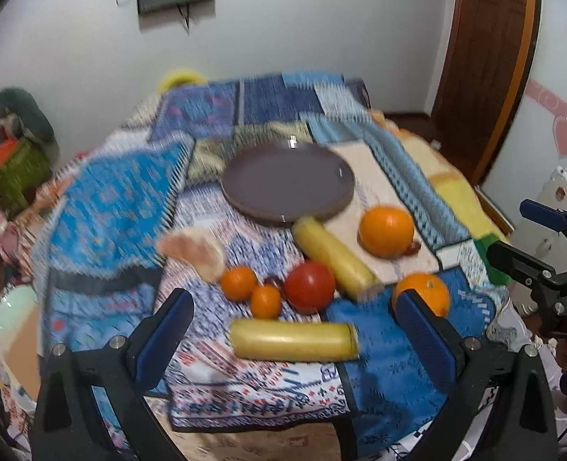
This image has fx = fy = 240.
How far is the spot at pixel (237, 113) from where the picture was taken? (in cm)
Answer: 53.2 cm.
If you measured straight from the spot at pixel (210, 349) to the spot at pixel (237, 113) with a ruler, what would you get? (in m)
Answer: 0.516 m.
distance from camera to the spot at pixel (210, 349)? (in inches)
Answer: 7.6 in.
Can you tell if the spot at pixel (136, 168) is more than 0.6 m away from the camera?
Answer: Nope.
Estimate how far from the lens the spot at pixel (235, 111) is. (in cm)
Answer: 53.7 cm.
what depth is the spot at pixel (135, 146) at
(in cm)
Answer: 41.4 cm.
